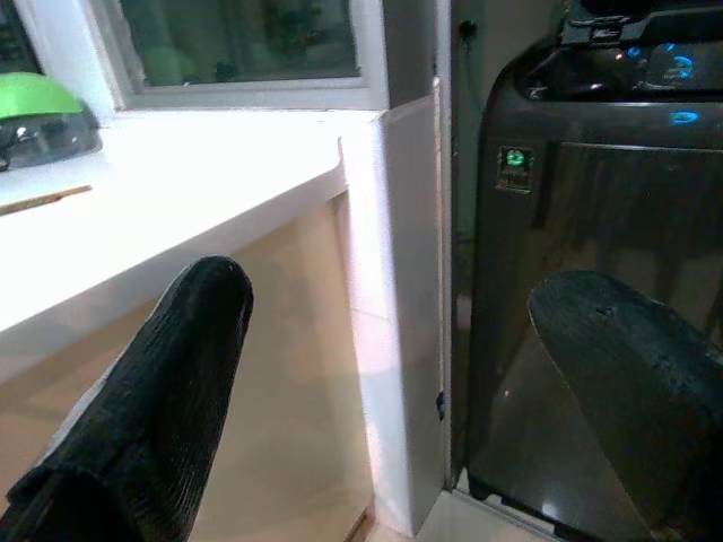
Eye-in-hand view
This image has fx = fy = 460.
Question: Estimate the real-world distance between the spot at pixel <231, 317> and the white post seen at <407, 295>. I need it in cm.
Answer: 53.2 centimetres.

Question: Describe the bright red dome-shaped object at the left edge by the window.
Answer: The dome-shaped object at the left edge is bright green on top, not red.

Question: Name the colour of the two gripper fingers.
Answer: The gripper fingers are black.

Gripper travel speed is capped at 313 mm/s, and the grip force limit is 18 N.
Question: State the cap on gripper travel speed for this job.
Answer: The gripper travel speed is capped at 313 mm/s.

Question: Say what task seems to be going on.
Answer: Unclear; perhaps moving through a room.

